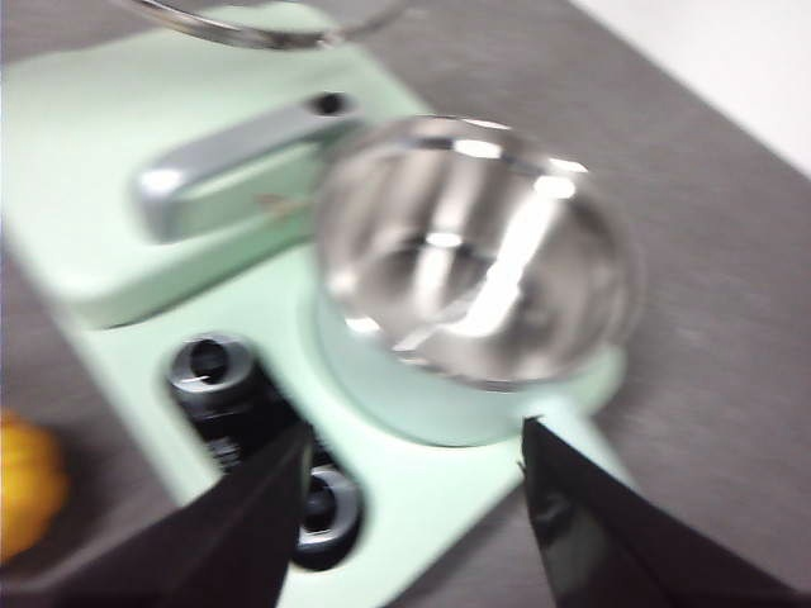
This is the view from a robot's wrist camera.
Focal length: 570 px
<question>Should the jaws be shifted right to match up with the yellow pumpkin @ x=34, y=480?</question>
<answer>no</answer>
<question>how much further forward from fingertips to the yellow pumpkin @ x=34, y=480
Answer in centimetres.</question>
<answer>12.0</answer>
